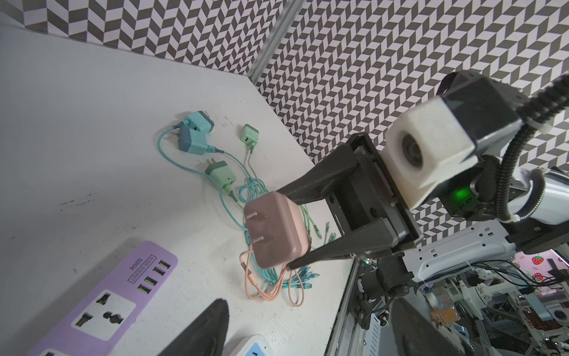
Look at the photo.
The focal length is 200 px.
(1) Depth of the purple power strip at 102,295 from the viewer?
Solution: around 20.3 centimetres
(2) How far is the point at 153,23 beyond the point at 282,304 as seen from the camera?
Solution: around 7.1 centimetres
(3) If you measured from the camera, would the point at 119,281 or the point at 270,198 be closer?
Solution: the point at 270,198
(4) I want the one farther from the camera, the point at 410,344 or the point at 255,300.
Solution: the point at 255,300
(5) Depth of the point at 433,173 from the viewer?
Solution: around 9.4 centimetres
